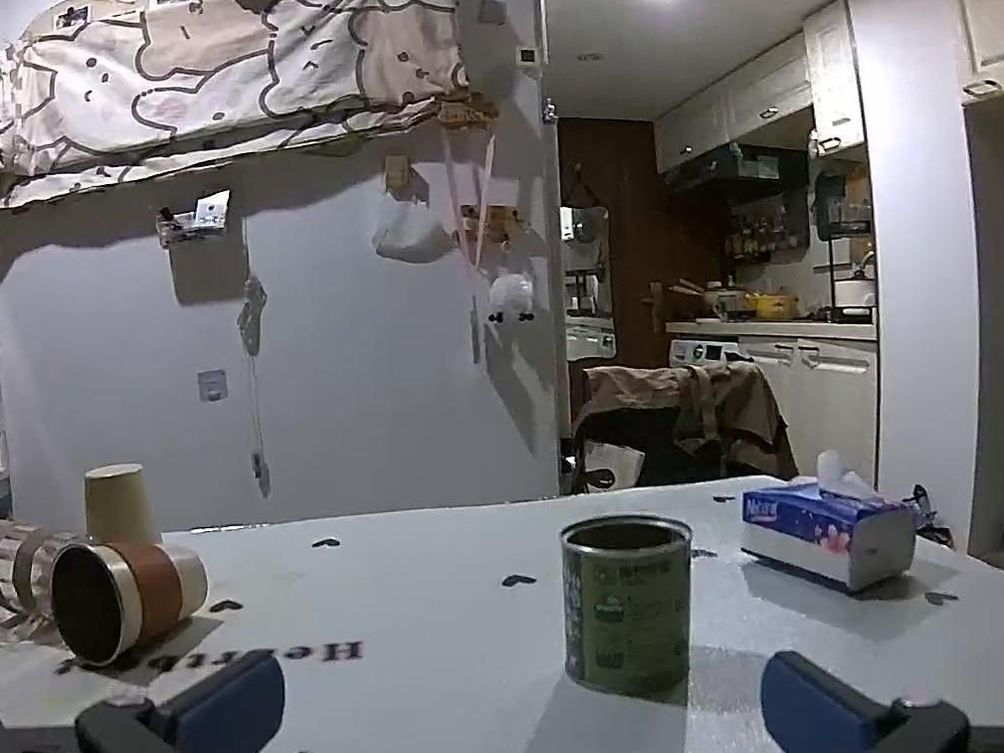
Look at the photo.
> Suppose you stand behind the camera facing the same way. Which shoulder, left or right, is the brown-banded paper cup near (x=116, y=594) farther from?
right
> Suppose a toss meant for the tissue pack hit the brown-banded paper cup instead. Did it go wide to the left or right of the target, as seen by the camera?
left
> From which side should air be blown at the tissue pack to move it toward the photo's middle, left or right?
right
